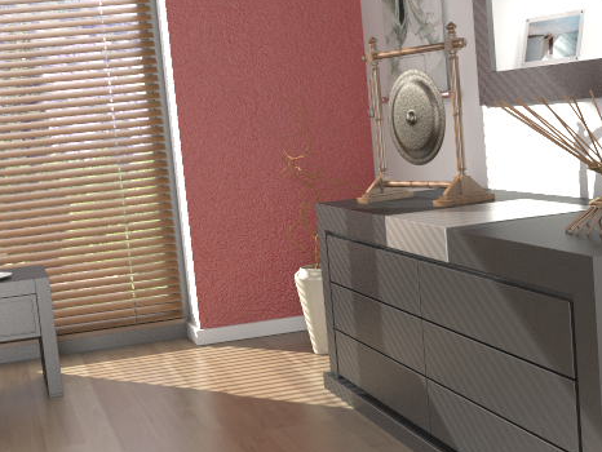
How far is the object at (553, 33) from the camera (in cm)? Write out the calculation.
Opposite edges: (525, 37), (581, 37)
Physical span ≈ 16.8 cm
Apparent span = 581 - 525 = 56 px
Focal length ≈ 1150 px
Depth = focal length · physical span / apparent span = 1150 · 16.8 / 56 = 345.0 cm
